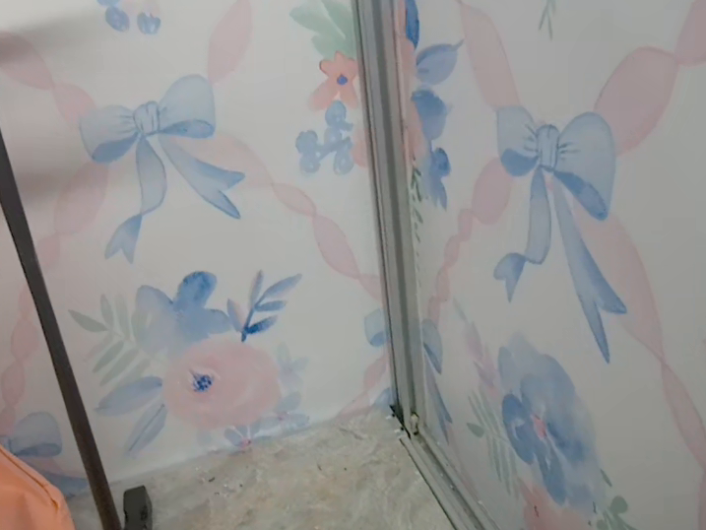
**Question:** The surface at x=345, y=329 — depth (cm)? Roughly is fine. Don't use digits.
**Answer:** Eighty-four centimetres

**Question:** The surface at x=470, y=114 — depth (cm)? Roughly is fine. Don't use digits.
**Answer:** Fifty-nine centimetres

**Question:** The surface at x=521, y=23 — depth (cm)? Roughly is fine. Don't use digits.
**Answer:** Forty-nine centimetres

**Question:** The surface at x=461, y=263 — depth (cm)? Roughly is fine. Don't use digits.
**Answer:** Sixty-seven centimetres

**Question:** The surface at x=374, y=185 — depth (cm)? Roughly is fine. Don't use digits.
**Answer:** Seventy-eight centimetres

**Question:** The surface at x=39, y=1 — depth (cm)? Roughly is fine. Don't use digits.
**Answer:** Sixty-two centimetres

